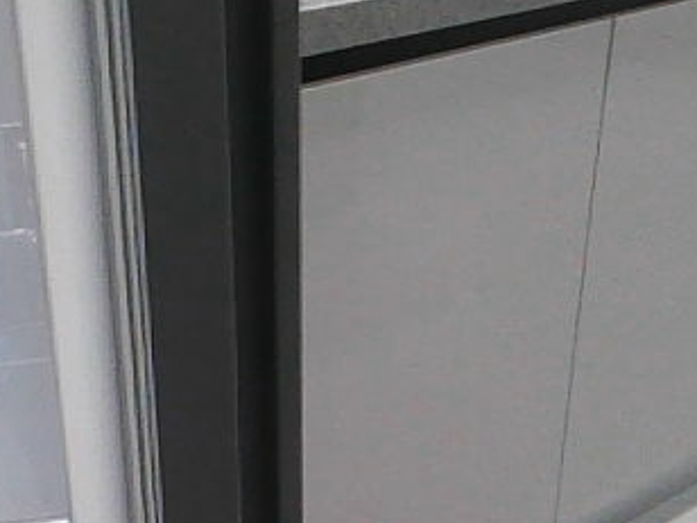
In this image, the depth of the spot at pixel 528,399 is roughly 130 centimetres.
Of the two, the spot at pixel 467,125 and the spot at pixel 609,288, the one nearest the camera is the spot at pixel 467,125.
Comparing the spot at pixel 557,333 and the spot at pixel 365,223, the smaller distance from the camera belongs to the spot at pixel 365,223.
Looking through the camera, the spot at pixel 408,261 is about 110 centimetres away.
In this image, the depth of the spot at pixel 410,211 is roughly 108 centimetres.
